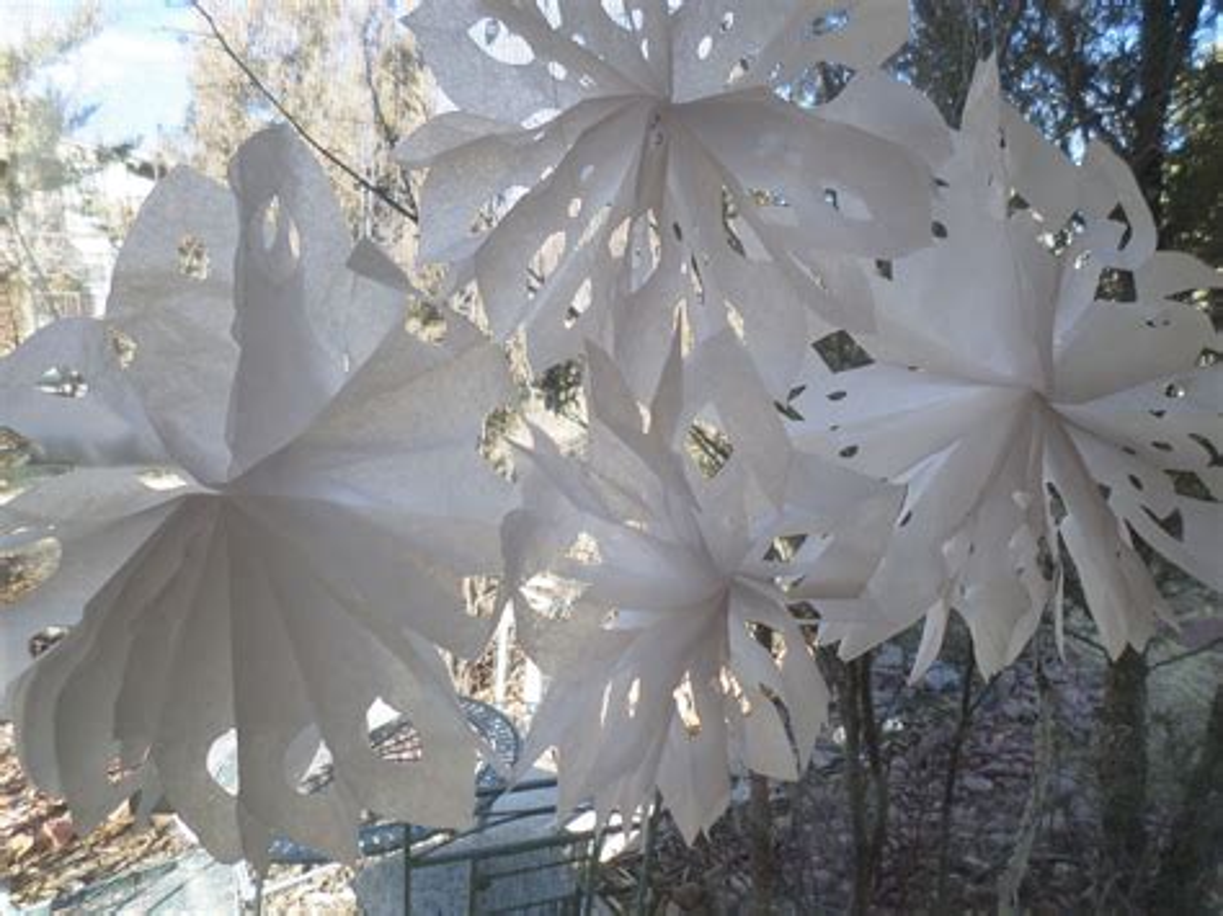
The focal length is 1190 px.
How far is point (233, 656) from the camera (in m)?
0.668
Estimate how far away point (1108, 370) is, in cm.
73.2
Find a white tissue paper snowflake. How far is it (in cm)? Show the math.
Location: (679, 592)
Opposite edges: (648, 803), (715, 339)
Apparent size = sqrt((715 - 648)^2 + (803 - 339)^2) = 469 px
Actual size: about 27.0 cm
Depth = focal length * actual size / apparent size = 1190 * 27.0 / 469 = 68.5 cm
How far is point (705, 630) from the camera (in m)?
0.692
